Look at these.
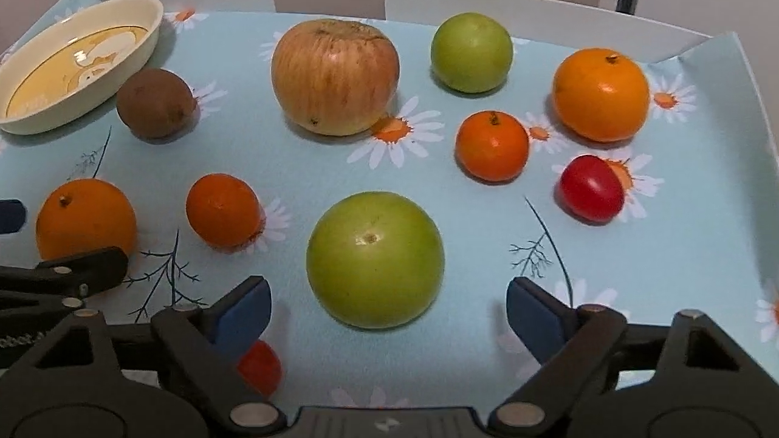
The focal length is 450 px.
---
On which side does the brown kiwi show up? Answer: Left
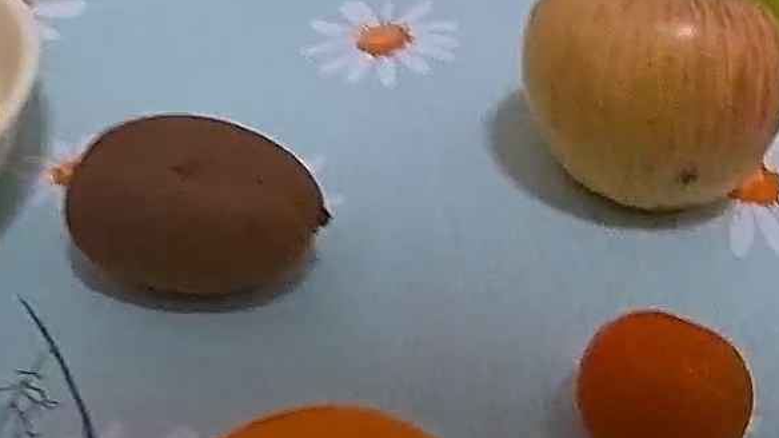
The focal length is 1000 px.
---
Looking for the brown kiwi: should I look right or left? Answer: Left
